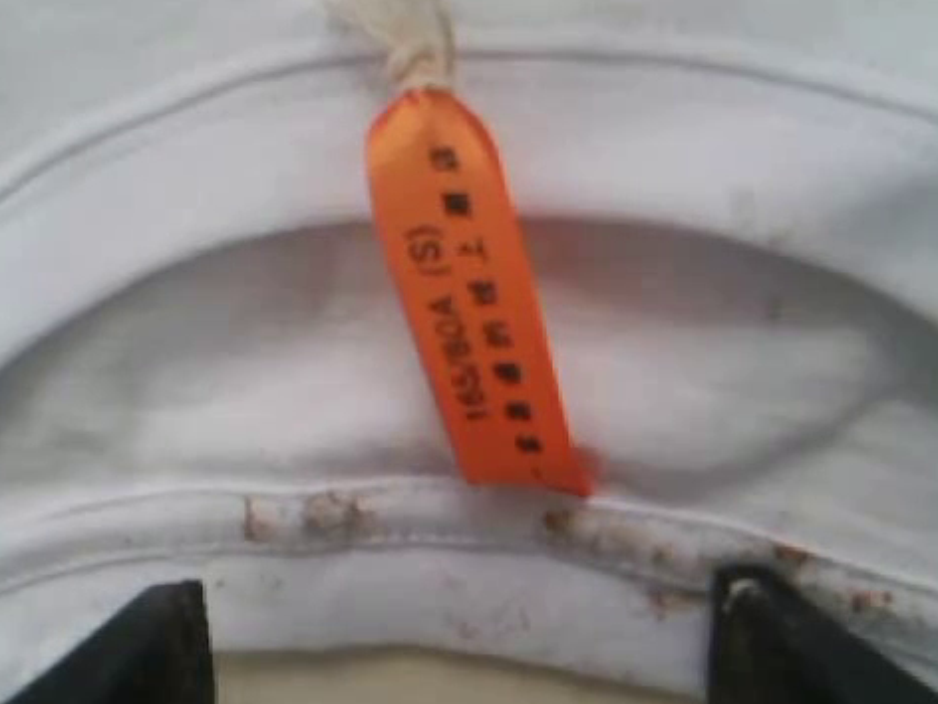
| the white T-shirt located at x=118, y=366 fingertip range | 5.4 cm |
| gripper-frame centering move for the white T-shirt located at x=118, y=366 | 4.2 cm left, 3.2 cm up |
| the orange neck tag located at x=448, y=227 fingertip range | 5.2 cm |
